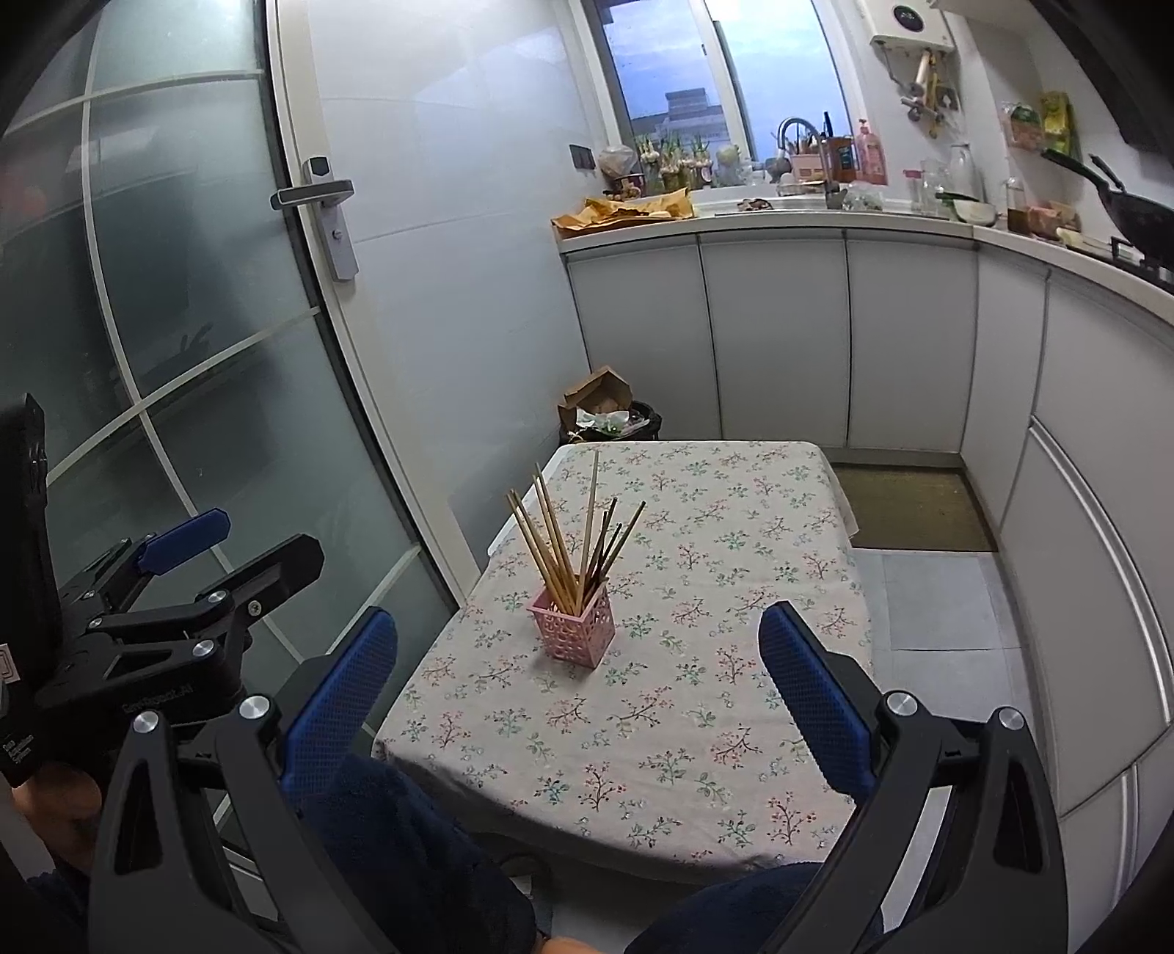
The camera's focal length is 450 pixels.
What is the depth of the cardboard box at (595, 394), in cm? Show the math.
True size: about 21.2 cm
Opposite edges: (558, 409), (627, 383)
Size in the image = sqrt((627 - 558)^2 + (409 - 383)^2) = 74 px
Depth = focal length * true size / size in the image = 450 * 21.2 / 74 = 128.9 cm
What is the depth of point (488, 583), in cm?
72.1
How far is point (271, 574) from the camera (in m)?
0.126
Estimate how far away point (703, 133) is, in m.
1.336
